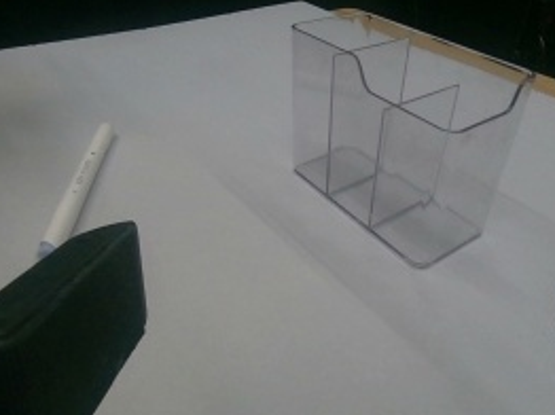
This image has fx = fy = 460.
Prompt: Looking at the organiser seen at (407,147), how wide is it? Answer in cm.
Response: 13.1 cm.

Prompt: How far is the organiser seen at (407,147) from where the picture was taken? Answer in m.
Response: 0.223 m.

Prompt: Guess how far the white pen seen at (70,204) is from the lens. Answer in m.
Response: 0.280 m.

